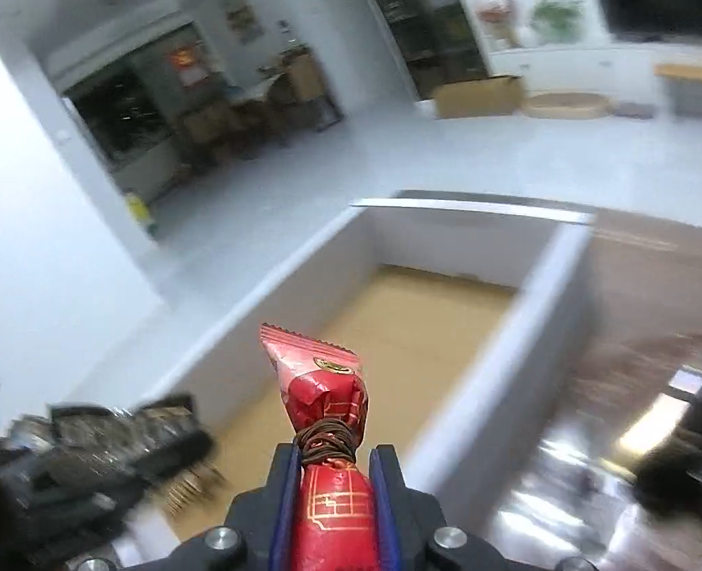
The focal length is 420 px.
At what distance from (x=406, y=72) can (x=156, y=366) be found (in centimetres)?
304.5

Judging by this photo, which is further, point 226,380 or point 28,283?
point 28,283

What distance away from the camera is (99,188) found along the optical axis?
2944mm

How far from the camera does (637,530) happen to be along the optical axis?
8.34 inches

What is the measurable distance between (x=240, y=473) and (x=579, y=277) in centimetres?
38.4

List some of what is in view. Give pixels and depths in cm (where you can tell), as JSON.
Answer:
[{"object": "clip", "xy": [105, 434], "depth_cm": 17.8}, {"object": "brown hair band", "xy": [327, 442]}]

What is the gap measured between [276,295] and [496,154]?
2033 millimetres

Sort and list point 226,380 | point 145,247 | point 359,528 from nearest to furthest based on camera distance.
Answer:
point 359,528 → point 226,380 → point 145,247

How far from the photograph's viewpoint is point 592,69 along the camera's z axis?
2138mm

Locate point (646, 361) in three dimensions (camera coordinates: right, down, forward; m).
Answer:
(0.276, 0.059, 0.318)

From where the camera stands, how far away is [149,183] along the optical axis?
4319 mm

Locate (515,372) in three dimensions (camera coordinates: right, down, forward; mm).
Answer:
(110, 55, 263)

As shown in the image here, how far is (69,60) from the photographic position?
3333 millimetres

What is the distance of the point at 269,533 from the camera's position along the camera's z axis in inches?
3.09

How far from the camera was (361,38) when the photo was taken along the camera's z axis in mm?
3997

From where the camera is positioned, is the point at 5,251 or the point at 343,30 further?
the point at 343,30

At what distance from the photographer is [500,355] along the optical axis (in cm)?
27.6

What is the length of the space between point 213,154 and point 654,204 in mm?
4430
